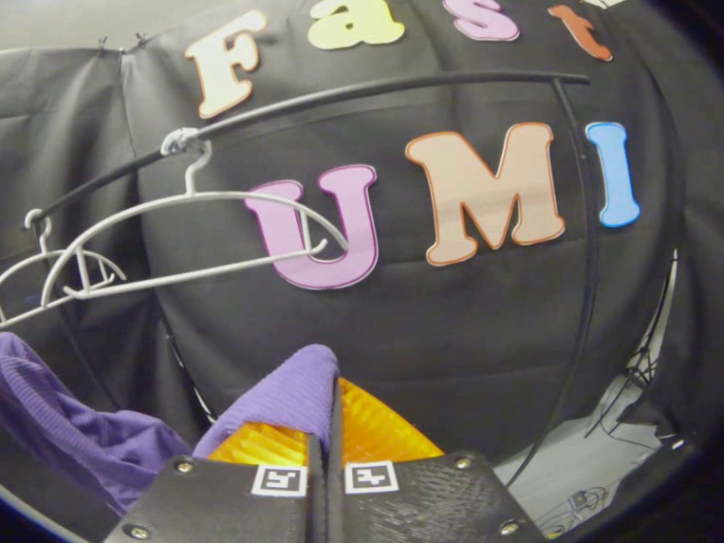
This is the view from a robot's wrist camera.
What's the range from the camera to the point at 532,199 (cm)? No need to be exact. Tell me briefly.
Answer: The point at 532,199 lies at roughly 57 cm from the camera.
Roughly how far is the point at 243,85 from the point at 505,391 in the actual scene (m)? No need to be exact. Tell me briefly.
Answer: The distance of the point at 243,85 from the point at 505,391 is about 1.15 m.
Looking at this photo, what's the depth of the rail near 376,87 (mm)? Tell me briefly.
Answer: From the lens, the rail near 376,87 is about 270 mm away.
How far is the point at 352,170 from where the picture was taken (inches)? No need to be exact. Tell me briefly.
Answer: The estimated depth of the point at 352,170 from the camera is 24 in.
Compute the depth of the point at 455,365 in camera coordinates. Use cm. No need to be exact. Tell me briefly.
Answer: The distance from the camera to the point at 455,365 is 72 cm.
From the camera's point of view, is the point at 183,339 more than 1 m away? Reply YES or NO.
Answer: NO
